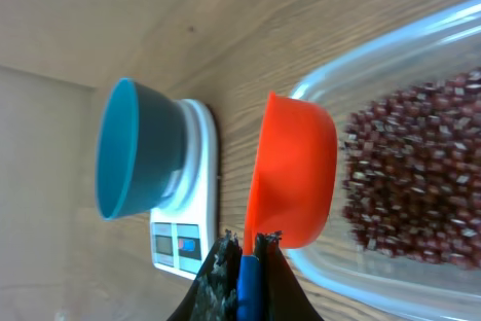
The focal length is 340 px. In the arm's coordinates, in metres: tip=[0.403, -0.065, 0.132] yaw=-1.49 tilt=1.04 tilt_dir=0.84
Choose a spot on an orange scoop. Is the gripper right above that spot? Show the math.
Orange scoop: pixel (292, 186)
Going straight down, the gripper lands at: (433, 241)
Offset right in the picture ≈ -0.002 m
Offset up in the picture ≈ 0.020 m
Picture right, in the arm's axes = (cos(yaw), sin(yaw)) = (cos(-1.49), sin(-1.49)) = (0.081, -0.997)
Picture up, in the arm's axes = (-sin(yaw), cos(yaw)) = (0.997, 0.081)
Move = offset right × picture right + offset up × picture up = -0.002 × (0.081, -0.997) + 0.020 × (0.997, 0.081) = (0.020, 0.004) m
Target = tip + move = (0.403, -0.065) + (0.020, 0.004) = (0.423, -0.061) m
Distance to move = √(0.020² + 0.004²) = 0.02040 m
Lined up (within 0.02 m)? 0.02040 ≥ 0.02, so no
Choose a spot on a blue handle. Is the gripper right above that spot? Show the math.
Blue handle: pixel (249, 286)
Going straight down, the gripper lands at: (433, 241)
Offset right in the picture ≈ 0.020 m, ignoring height (the point only appears left of the landing spot because of the viewpoint)
Offset up in the picture ≈ -0.004 m
Picture right, in the arm's axes = (cos(yaw), sin(yaw)) = (cos(-1.49), sin(-1.49)) = (0.081, -0.997)
Picture up, in the arm's axes = (-sin(yaw), cos(yaw)) = (0.997, 0.081)
Move = offset right × picture right + offset up × picture up = 0.020 × (0.081, -0.997) + (-0.004) × (0.997, 0.081) = (-0.002, -0.020) m
Target = tip + move = (0.403, -0.065) + (-0.002, -0.020) = (0.401, -0.085) m
Distance to move = √((-0.002)² + (-0.020)²) = 0.02010 m
Lined up (within 0.02 m)? 0.02010 ≥ 0.02, so no
